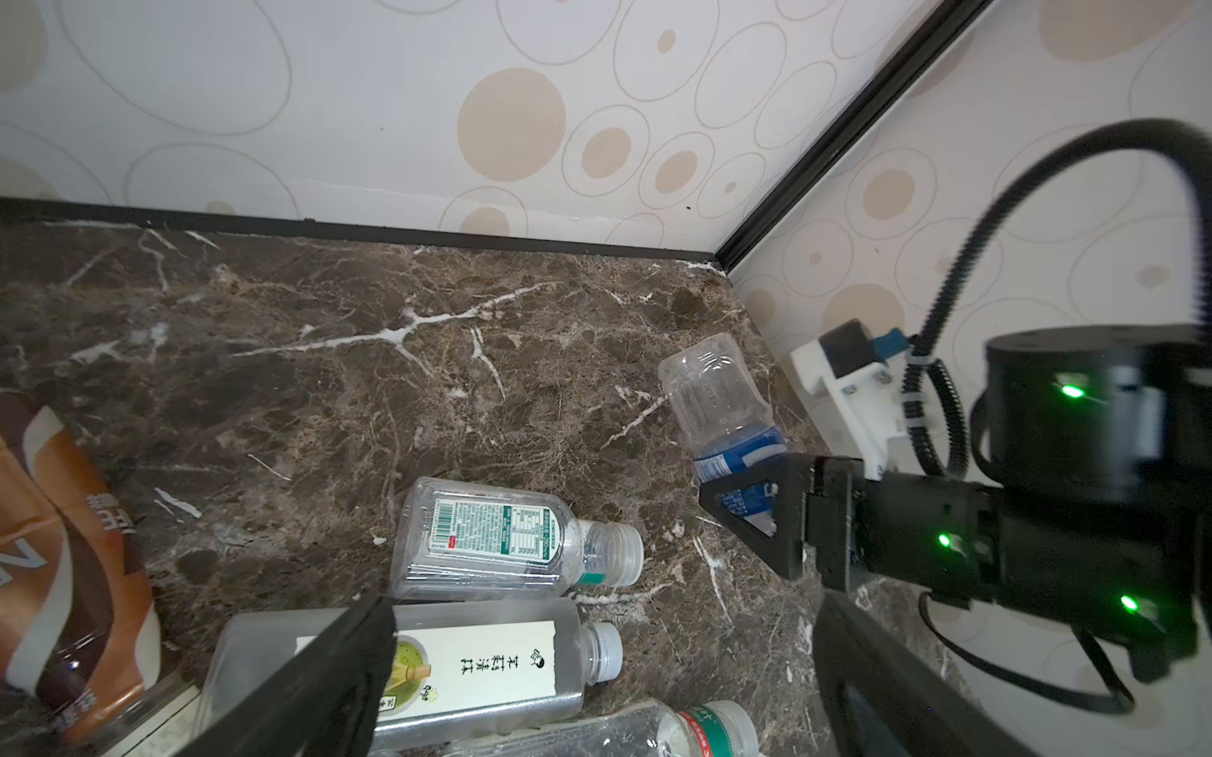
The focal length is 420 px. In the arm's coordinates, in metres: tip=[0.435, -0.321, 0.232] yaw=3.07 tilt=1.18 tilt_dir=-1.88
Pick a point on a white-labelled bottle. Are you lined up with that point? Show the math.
White-labelled bottle: at (472, 661)
Where the gripper would land if lowered vertically: (436, 678)
Gap right in the image ≈ 0.017 m
Gap up in the image ≈ 0.007 m
Image right, in the arm's axes = (cos(yaw), sin(yaw)) = (cos(3.07), sin(3.07)) = (-0.997, 0.072)
Image up, in the arm's axes = (-sin(yaw), cos(yaw)) = (-0.072, -0.997)
Move = gap right × image right + gap up × image up = 0.017 × (-0.997, 0.072) + 0.007 × (-0.072, -0.997) = (-0.017, -0.006) m
Target = tip + move = (0.435, -0.321) + (-0.017, -0.006) = (0.418, -0.327) m
Length of the move = √((-0.017)² + (-0.006)²) = 0.018 m
Lined up (within 0.02 m)? 0.018 < 0.02, so yes
